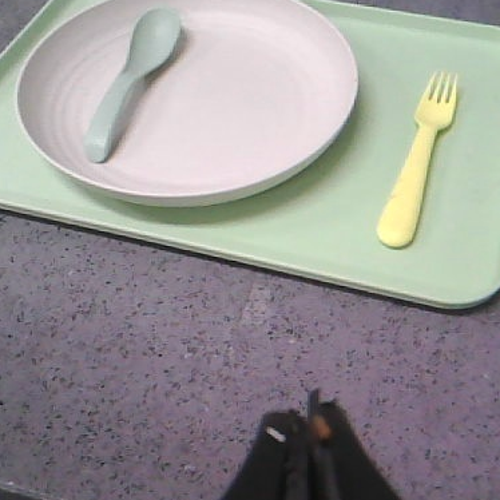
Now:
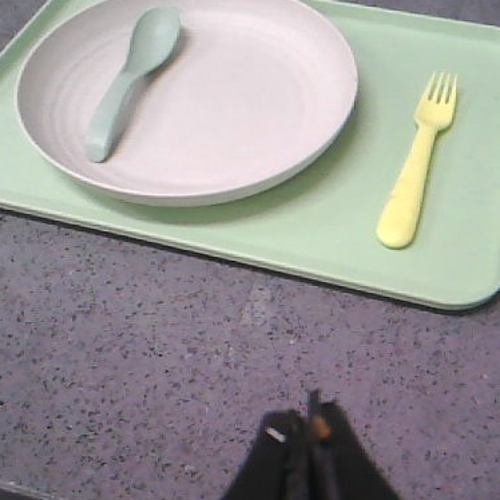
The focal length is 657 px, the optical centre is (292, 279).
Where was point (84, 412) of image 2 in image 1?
[84, 412]
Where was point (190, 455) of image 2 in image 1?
[189, 454]
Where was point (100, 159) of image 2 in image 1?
[101, 160]
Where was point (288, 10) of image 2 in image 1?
[287, 10]
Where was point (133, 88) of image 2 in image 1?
[133, 89]
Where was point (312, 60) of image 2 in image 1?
[312, 60]
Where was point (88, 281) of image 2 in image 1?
[88, 281]
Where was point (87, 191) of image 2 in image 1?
[87, 192]
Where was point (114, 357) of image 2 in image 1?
[114, 357]
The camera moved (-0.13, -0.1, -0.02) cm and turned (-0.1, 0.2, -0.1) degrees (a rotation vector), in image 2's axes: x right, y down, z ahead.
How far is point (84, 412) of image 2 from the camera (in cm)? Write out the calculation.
Match in image 1: (84, 412)
Lens distortion: small
With the camera's turn undone = (84, 412) rotated by (0.1, -0.2, 0.1) degrees = (81, 411)
Shift in x = 81 - 84 = -3 px, too small to triangulate
Depth ≈ 32.6 cm
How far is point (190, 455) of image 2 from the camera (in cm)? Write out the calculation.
Match in image 1: (189, 454)
Lens distortion: small
With the camera's turn undone = (189, 454) rotated by (0.1, -0.2, 0.1) degrees = (186, 453)
Shift in x = 186 - 190 = -4 px, too small to triangulate
Depth ≈ 31.3 cm
